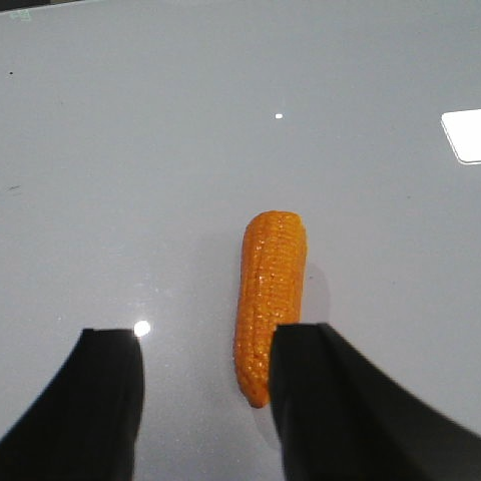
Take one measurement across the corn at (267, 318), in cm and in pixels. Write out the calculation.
Physical size: about 13.1 cm
Edges: (260, 407), (277, 212)
Size in the image = sqrt((277 - 260)^2 + (407 - 212)^2) = 196 px
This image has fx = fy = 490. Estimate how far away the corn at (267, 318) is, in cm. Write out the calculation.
Distance = focal length * physical size / size in the image = 490 * 13.1 / 196 = 32.8 cm
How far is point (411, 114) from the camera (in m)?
0.457
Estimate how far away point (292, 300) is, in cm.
30.4
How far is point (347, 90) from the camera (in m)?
0.497
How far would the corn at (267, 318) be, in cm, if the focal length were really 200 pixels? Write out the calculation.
Distance = focal length * physical size / size in the image = 200 * 13.1 / 196 = 13.4 cm
